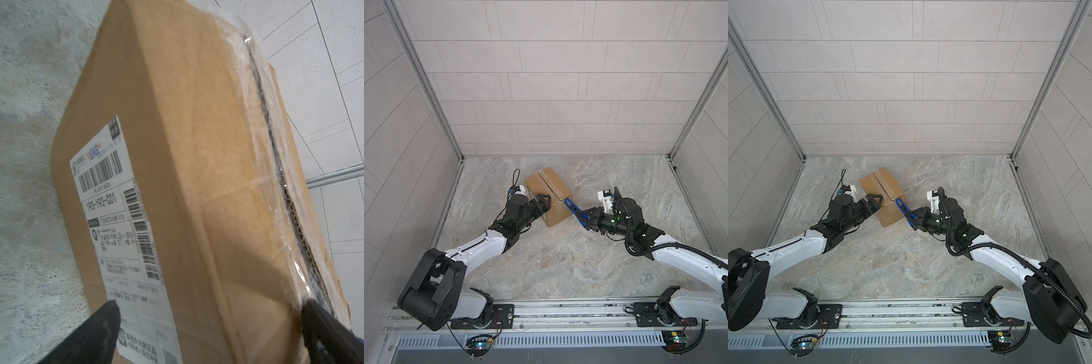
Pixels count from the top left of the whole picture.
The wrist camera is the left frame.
Input: In the camera's picture, would you move the gripper up or down to point at the white shipping label at <117, 220>?
Output: Up
Input: What's the lateral misalignment of the white shipping label at <117, 220> relative to the jaws?
Output: 48 millimetres to the left
